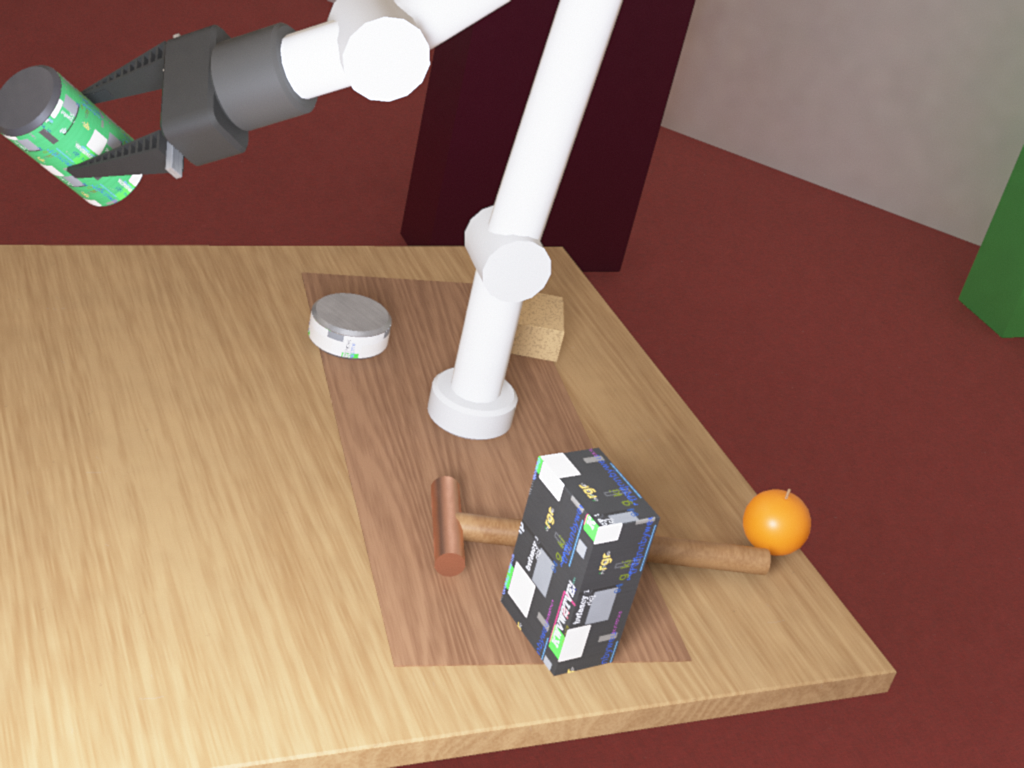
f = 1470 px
what is distance between the can near [62, 131] and pixel [550, 335]
Answer in m. -> 0.61
Please report the distance between the lens and the can near [62, 131]. Answer in m. -> 1.17
How far off is the hammer near [506, 531] from whoever took this picture? Answer in m. -> 1.31
which one is more distant pixel [322, 338] or pixel [388, 559] -> pixel [322, 338]
